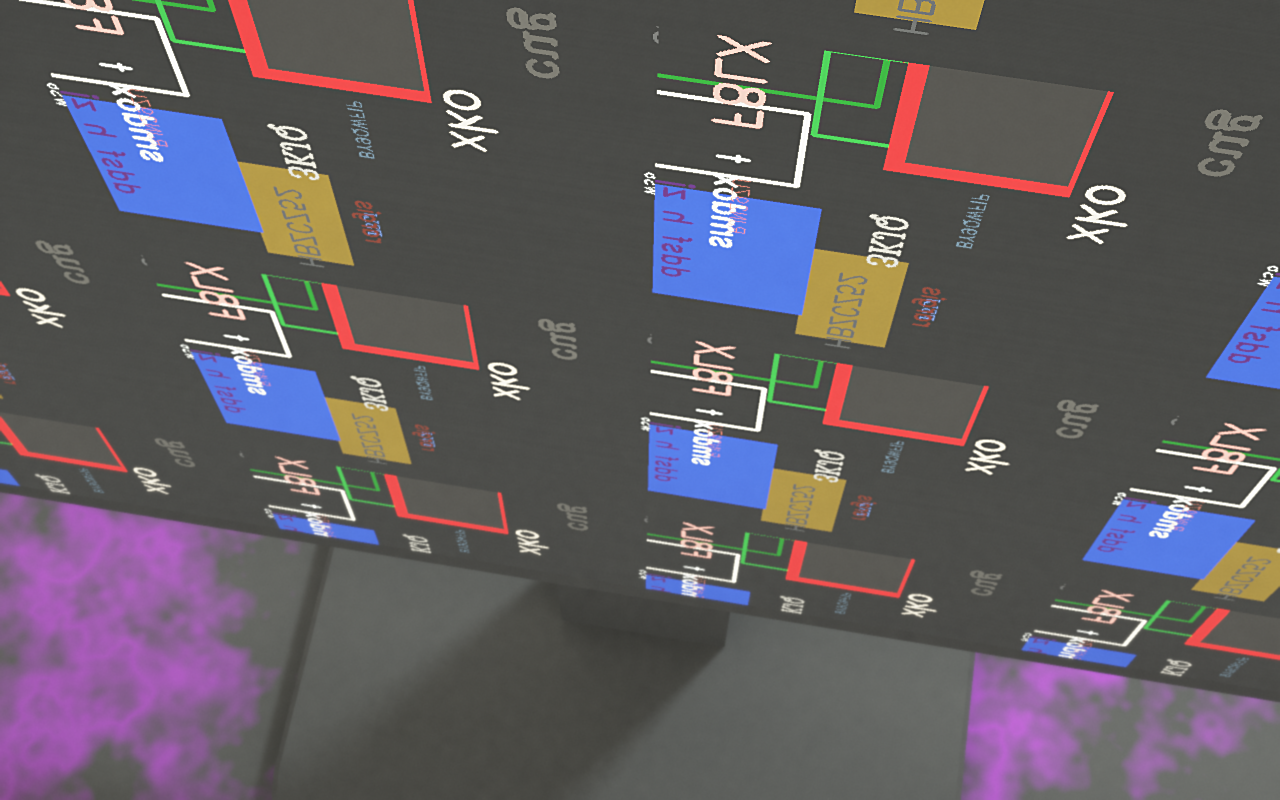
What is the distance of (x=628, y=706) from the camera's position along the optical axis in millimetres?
613

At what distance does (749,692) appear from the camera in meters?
0.61

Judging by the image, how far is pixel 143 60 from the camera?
32.5cm

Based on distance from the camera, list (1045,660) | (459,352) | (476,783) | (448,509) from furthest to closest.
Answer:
(476,783) > (1045,660) > (448,509) > (459,352)

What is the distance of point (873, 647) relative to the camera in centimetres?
62.1

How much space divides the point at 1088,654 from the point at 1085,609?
0.127ft

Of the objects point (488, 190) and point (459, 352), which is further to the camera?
point (459, 352)

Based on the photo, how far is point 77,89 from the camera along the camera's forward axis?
33.8 centimetres

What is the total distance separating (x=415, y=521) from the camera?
0.53 m

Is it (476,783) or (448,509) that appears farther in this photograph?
(476,783)

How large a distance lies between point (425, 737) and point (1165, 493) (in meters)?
0.28

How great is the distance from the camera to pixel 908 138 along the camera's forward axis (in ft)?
1.01

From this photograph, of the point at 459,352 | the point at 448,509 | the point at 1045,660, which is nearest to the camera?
the point at 459,352

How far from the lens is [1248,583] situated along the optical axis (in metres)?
0.46

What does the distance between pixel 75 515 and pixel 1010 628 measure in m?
0.33

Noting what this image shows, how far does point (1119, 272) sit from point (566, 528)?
0.21 m

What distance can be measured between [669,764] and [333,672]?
115 millimetres

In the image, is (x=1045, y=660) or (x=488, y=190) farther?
(x=1045, y=660)

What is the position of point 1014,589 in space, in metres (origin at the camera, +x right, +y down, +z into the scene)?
(0.099, 0.050, 0.494)

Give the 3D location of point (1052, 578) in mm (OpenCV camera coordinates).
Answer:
(106, 46, 482)

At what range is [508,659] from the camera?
0.62 metres

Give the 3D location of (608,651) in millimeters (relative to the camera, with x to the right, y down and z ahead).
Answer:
(-10, 83, 620)

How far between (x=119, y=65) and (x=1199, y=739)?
0.44m
